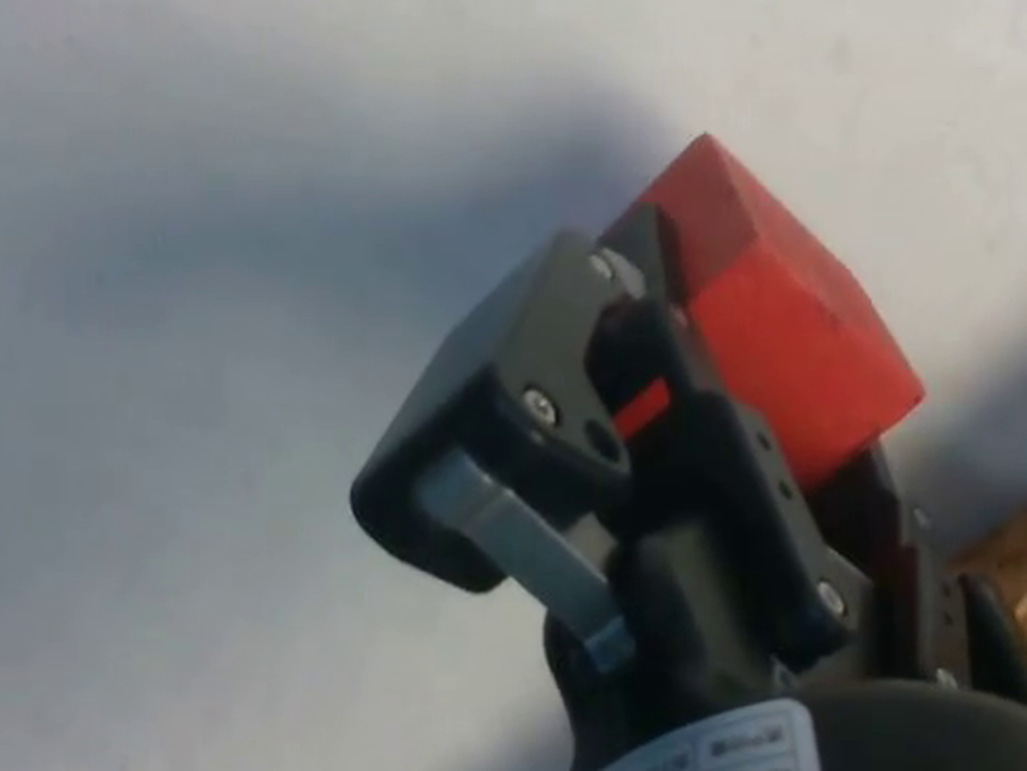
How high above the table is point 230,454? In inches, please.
0.0

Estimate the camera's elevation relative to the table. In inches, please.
10.4

